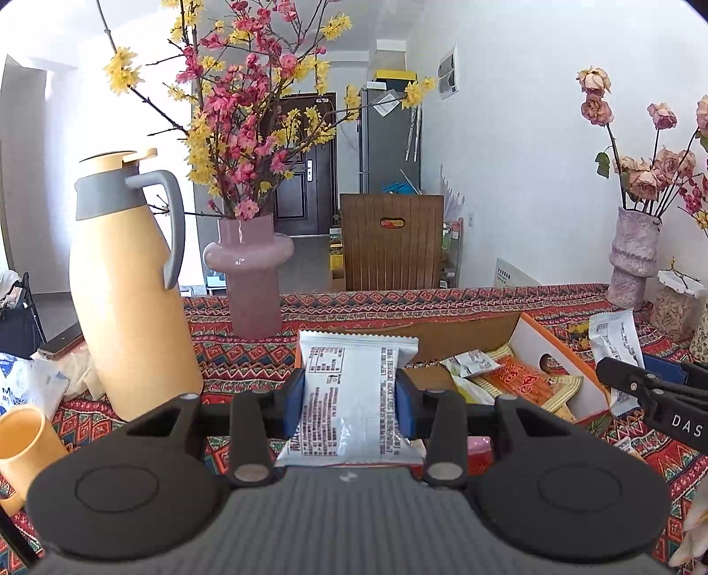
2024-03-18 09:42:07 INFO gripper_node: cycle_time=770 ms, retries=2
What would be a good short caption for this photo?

Gripper holding a snack packet over a patterned tablecloth

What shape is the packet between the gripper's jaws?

Roughly rectangular

Report the depth value at the white snack packet at pixel column 352, row 398. I need it in cm. Just the number.

11.9

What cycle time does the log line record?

The log line records a cycle time of 770 ms.

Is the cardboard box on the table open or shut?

The cardboard box is open.

How far is the tall yellow thermos at pixel column 128, row 310 located from the open red snack box at pixel column 562, row 354? I need it in cm. Just the number.

50.3

Measure the straight-line distance from the white snack packet at pixel column 352, row 398 to the spot at column 207, row 519. I need it in cm. Just the number.

8.1

How much distance separates the camera from the spot at column 226, row 132? I need it in cm. Just the number.

34.6

